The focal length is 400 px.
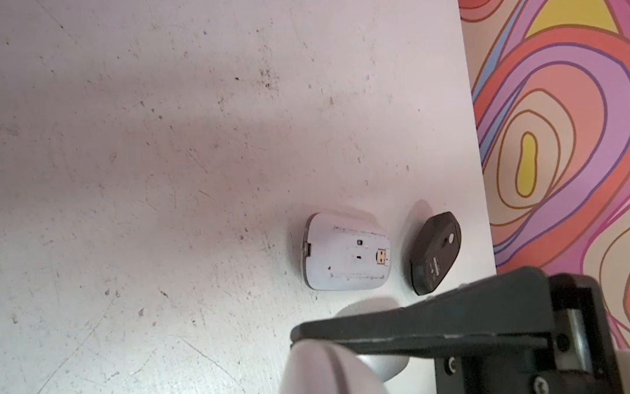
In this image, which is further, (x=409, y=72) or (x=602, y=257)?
(x=602, y=257)

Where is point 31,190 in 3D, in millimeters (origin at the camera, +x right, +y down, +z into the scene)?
(-129, -2, 197)

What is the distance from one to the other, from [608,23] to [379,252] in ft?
1.48

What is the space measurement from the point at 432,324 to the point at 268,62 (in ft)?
0.77

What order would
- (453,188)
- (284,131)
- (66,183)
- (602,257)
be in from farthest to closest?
(602,257), (453,188), (284,131), (66,183)

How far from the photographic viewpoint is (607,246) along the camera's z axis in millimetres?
541

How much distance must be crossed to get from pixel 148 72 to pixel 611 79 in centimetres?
56.8

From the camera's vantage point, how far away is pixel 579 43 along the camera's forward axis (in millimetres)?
532

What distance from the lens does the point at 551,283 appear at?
0.14 metres

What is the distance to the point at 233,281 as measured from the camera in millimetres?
265

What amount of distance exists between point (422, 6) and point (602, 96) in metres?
0.28

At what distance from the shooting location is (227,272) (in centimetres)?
26.2

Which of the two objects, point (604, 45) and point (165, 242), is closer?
point (165, 242)

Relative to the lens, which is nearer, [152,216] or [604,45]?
[152,216]

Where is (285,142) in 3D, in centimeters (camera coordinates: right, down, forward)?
(-2.1, -3.8, 31.0)

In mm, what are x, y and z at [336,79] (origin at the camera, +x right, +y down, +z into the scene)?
(21, -96, 360)

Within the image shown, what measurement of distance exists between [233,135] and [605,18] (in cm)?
52.7

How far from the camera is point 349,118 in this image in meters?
0.37

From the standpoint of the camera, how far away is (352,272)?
312 millimetres

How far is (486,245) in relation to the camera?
0.57 metres

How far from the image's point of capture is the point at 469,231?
530 mm

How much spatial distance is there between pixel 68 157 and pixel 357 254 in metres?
0.20

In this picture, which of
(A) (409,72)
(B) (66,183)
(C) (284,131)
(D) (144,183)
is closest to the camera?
(B) (66,183)
